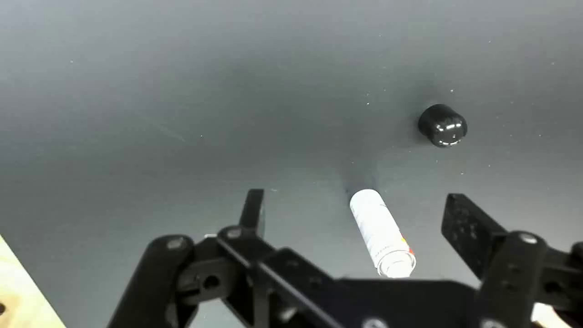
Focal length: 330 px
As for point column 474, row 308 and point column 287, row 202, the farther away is point column 287, row 202.
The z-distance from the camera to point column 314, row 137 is 49.0 cm.
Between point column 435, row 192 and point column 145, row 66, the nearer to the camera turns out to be point column 145, row 66.
